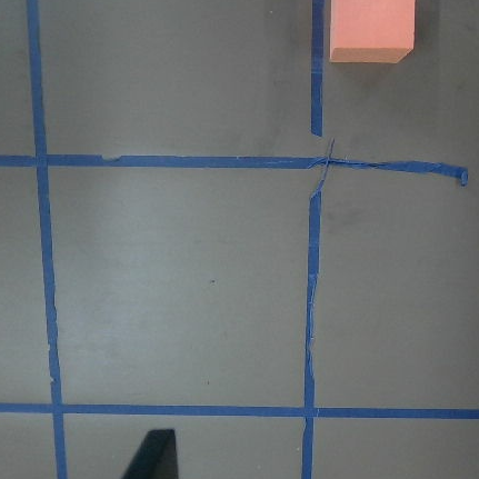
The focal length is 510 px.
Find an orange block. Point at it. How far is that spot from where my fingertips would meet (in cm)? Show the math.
Where the fingertips would meet: at (331, 440), depth ≈ 16.0 cm
Orange block: at (372, 17), depth ≈ 37.7 cm
Ahead = object depth − fingertip depth = 37.7 − 16.0 = 21.7 cm
Right of the fingertips ≈ 4.5 cm
Down from the fingertips ≈ -23.0 cm
Straight-line distance = √(ahead² + right² + down²) = √(21.7² + 4.5² + (-23.0)²) = 31.9 cm
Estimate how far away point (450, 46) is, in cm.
44.3
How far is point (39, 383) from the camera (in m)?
0.502
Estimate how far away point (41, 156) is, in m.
0.460
